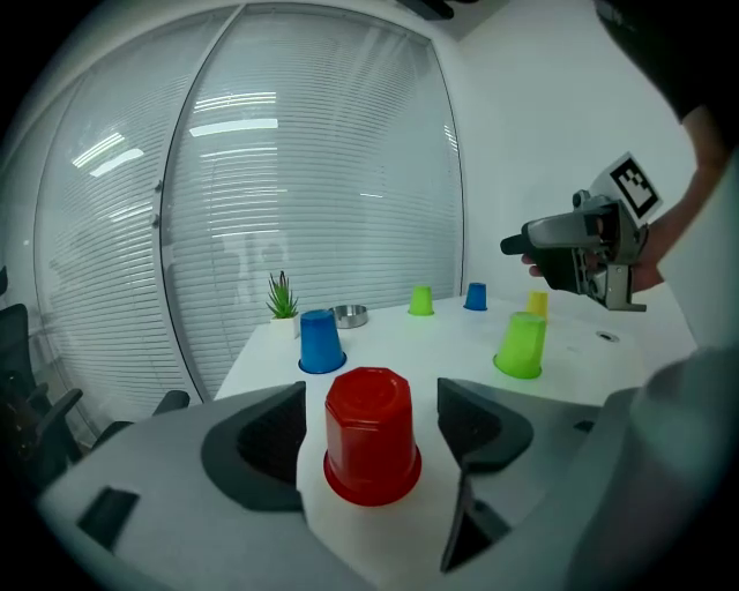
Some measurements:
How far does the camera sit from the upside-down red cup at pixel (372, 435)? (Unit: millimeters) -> That's 62 mm.
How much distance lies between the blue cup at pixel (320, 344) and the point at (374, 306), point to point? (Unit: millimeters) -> Best guess: 383 mm.
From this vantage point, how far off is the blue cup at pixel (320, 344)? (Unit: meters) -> 0.215 m from the camera.
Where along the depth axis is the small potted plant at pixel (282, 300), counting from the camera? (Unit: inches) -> Somewhere near 12.2 in.
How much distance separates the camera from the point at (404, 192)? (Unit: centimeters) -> Approximately 55.7 cm.
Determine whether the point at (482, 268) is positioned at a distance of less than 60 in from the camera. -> Yes
